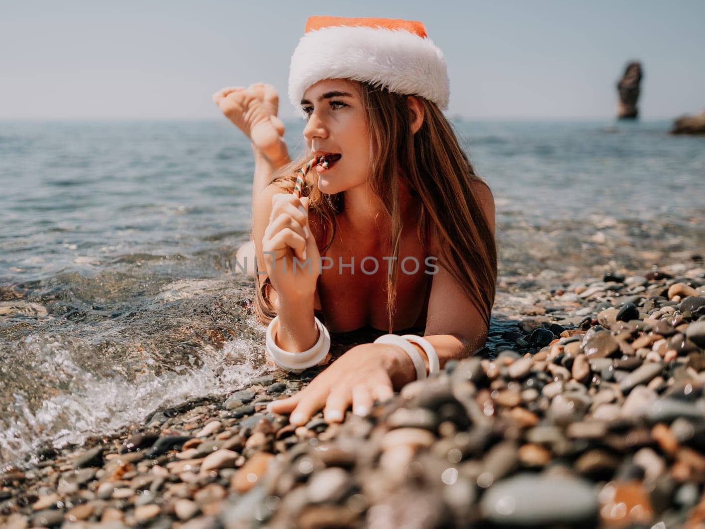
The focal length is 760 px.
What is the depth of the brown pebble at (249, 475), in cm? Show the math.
Opposite edges: (270, 453), (234, 491)
Real span ~ 5.2 cm
Span in pixels = sqrt((270 - 234)**2 + (491 - 453)**2) = 52 px
Depth = focal length * real span / span in pixels = 760 * 5.2 / 52 = 76.0 cm
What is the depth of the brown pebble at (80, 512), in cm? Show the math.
Opposite edges: (66, 515), (94, 509)
Real span ~ 2.9 cm
Span in pixels = sqrt((94 - 66)**2 + (515 - 509)**2) = 29 px
Depth = focal length * real span / span in pixels = 760 * 2.9 / 29 = 76.0 cm
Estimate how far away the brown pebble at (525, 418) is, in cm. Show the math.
Opposite edges: (513, 408), (534, 425)
Real span ~ 2.6 cm
Span in pixels = sqrt((534 - 513)**2 + (425 - 408)**2) = 27 px
Depth = focal length * real span / span in pixels = 760 * 2.6 / 27 = 73.2 cm
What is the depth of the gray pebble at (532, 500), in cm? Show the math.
Opposite edges: (479, 502), (599, 502)
Real span ~ 8.3 cm
Span in pixels = 599 - 479 = 120 px
Depth = focal length * real span / span in pixels = 760 * 8.3 / 120 = 52.6 cm
